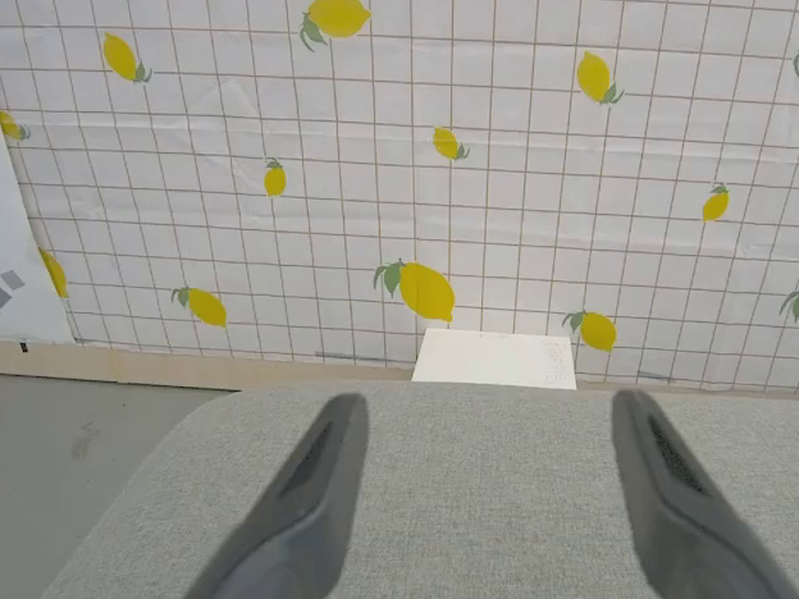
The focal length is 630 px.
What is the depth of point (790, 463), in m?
0.346
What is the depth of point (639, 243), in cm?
83.0
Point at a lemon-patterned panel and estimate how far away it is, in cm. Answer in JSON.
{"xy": [480, 159], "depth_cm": 79.0}
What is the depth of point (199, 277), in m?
0.900
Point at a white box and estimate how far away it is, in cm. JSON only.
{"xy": [493, 359], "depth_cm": 85.4}
